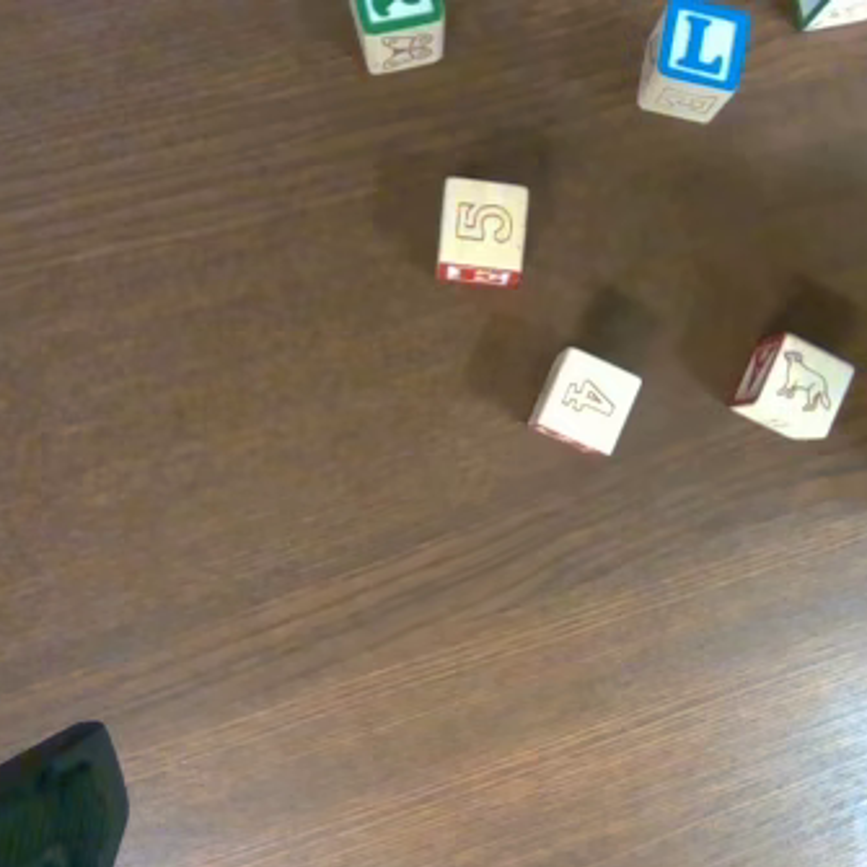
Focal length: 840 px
(1) Please estimate how far the block at pixel x=793, y=386 lies ahead of the gripper tips along its pointing axis. Report lengths in cm. Reply in plain English.
Solution: 22.4 cm.
(2) teleop check: sideways distance from claw to the block at pixel x=793, y=386 (cm)? Reply in plain English.
Solution: From here, 9.4 cm right.
